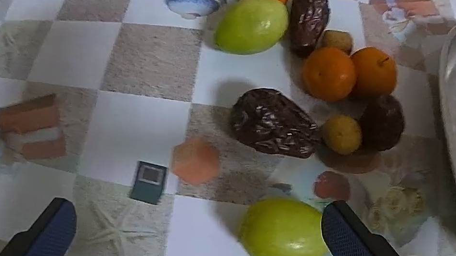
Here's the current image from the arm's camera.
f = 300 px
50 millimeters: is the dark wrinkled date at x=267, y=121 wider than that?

No.

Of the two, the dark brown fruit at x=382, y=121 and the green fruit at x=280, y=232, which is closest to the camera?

green fruit

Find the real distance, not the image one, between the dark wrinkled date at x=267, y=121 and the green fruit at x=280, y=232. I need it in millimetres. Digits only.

60

